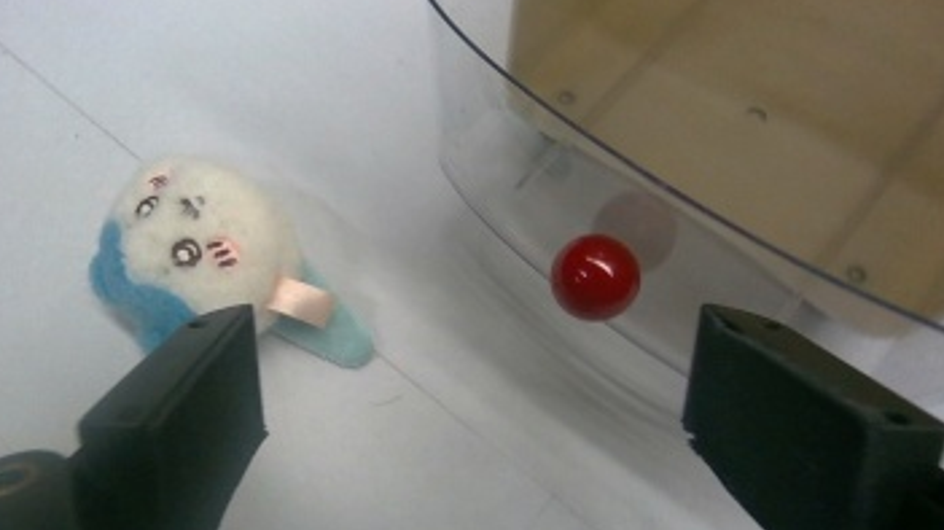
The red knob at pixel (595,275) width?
around 2 centimetres
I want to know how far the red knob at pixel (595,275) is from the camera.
around 12 centimetres
